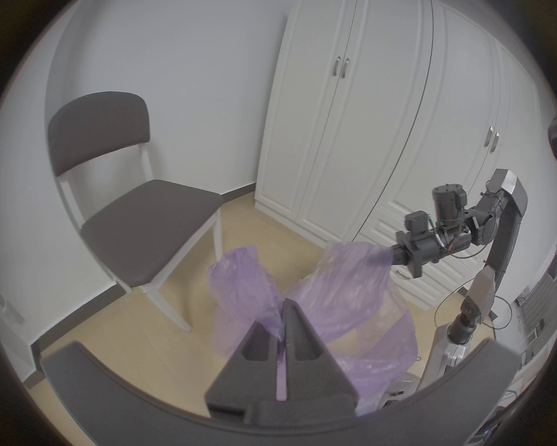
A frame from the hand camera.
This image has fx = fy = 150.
- Not the pixel distance, the real one: how far is pixel 246,104 from pixel 215,313? [centimeters]
- ~127.3 cm
- How much is the distance from pixel 196,185 to pixel 314,194? [centimeters]
- ~78.3 cm
- Give me the depth of pixel 201,142. [centimeters]
- ~79.2 cm
- Is it pixel 153,235 or pixel 314,194 that's closer to the camera?
- Pixel 153,235
- Pixel 265,191 is how far from the camera? [centimeters]
- ~111.5 cm
- Is pixel 215,313 at a shallower depth than pixel 196,185?
- Yes
- Can you tell how far pixel 246,104 is from the camera? [centimeters]
- ~88.1 cm
